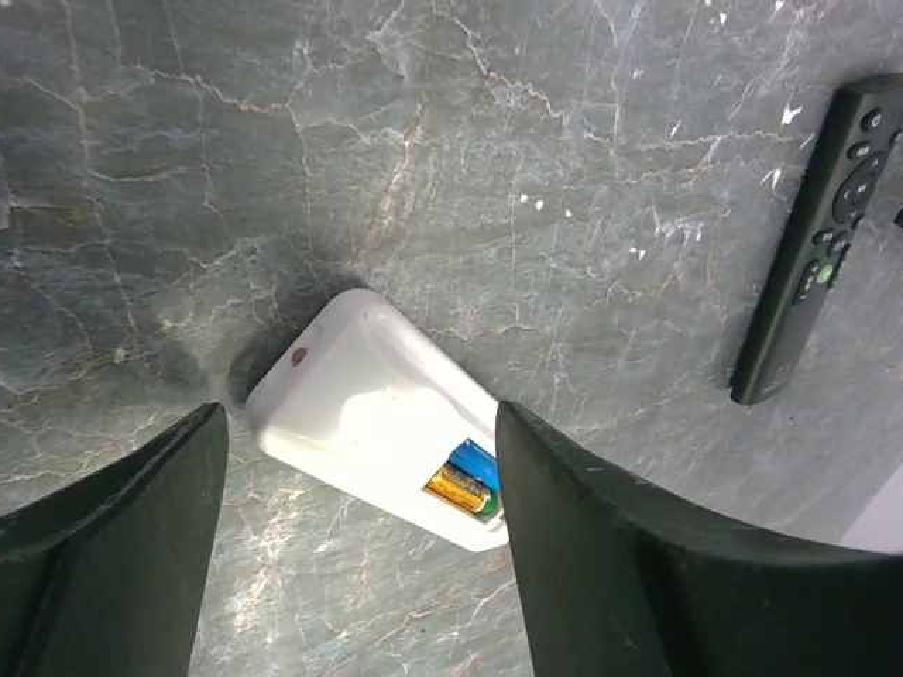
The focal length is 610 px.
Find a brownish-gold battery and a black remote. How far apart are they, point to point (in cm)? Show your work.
Brownish-gold battery: at (452, 483), depth ≈ 19.2 cm
Black remote: at (871, 102), depth ≈ 21.9 cm
Difference in the image plane ≈ 20.4 cm
Depth difference = 21.9 - 19.2 = 2.7 cm
Total distance = sqrt(difference in the image plane^2 + depth difference^2) = sqrt(20.4^2 + 2.7^2) = 20.6 cm
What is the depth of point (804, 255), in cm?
25.4
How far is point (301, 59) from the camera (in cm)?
12.4
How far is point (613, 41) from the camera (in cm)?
16.2
